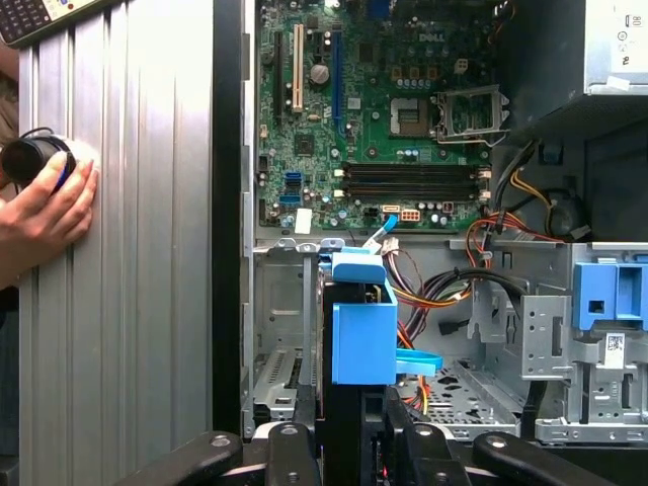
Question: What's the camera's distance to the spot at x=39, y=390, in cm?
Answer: 44.4 centimeters

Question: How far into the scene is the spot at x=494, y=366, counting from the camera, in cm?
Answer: 40.6 centimeters

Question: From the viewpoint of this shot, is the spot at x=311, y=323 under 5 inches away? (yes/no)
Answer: no

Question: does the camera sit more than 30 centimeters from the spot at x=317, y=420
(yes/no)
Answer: no

